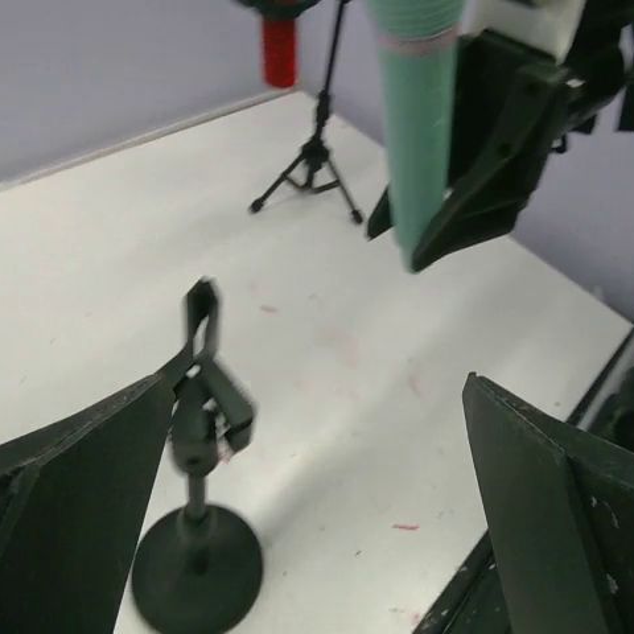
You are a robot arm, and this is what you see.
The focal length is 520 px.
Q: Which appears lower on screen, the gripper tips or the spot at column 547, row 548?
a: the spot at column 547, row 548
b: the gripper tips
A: a: the spot at column 547, row 548
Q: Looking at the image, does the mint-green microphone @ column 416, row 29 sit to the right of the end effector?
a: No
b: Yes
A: b: Yes
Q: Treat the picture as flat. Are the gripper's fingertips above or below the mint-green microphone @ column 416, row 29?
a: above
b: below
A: b: below
